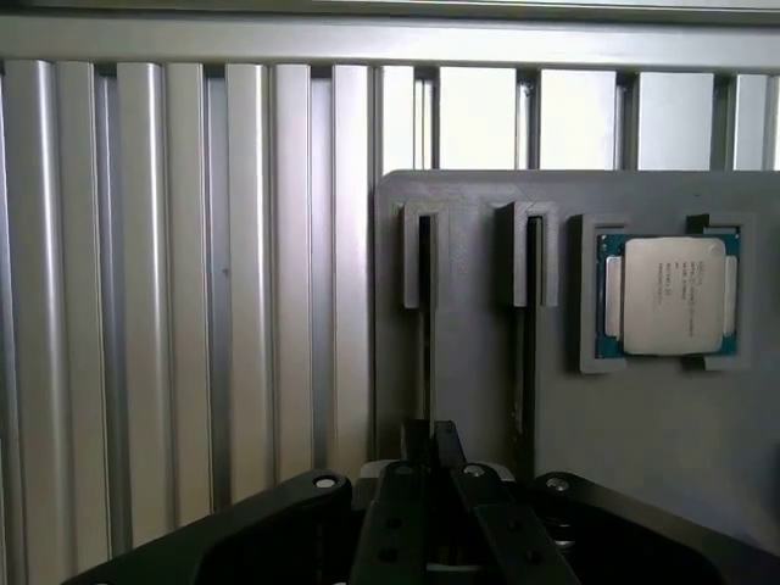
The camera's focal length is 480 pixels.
Q1. What's the actual width across the square processor chip at (667,289)?
Options: 3.1 cm | 5.1 cm | 1.9 cm | 8.3 cm
A1. 5.1 cm

Q2. How far into the scene is the square processor chip at (667,289), counting from the camera?
Options: 56.3 cm | 102.6 cm | 30.9 cm | 16.9 cm
A2. 16.9 cm

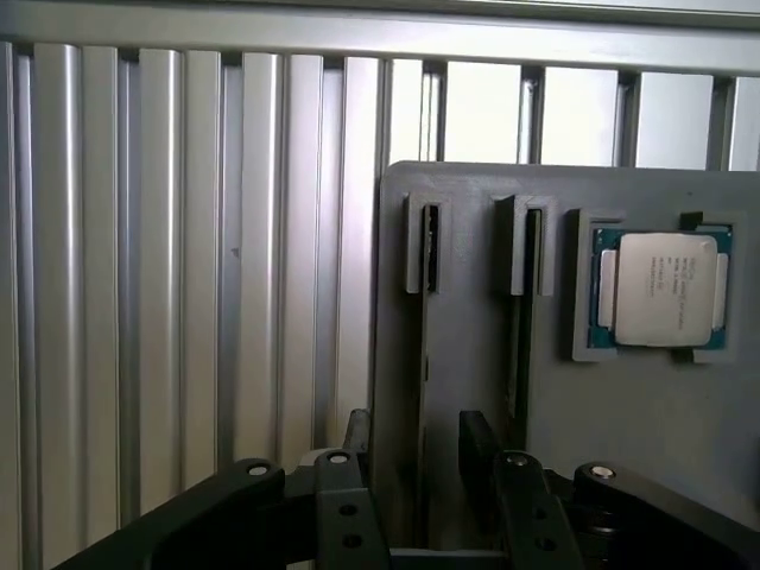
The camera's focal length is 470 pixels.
Q3. How far into the scene is the square processor chip at (658,296), counting from the camera?
Options: 31.8 cm | 17.2 cm
A3. 17.2 cm

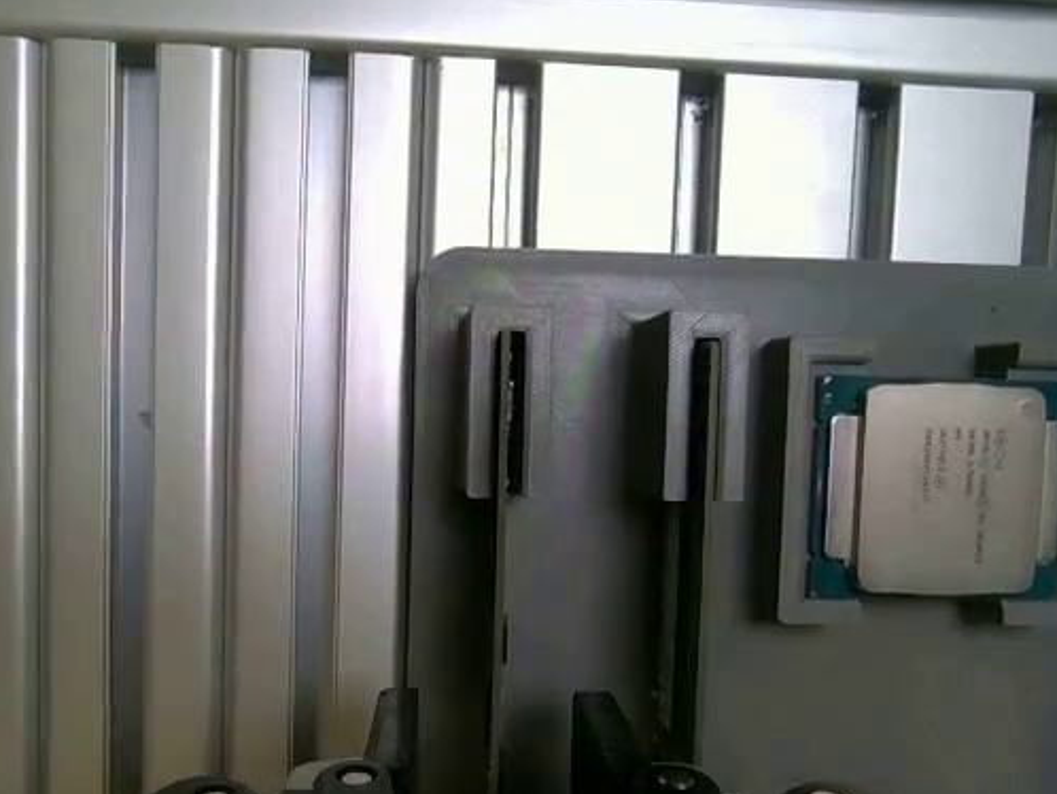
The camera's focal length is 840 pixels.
Q4. How far into the scene is the processor chip at (951,451), counting from the camera?
Options: 6.6 cm | 25.8 cm | 10.4 cm | 16.3 cm
A4. 16.3 cm

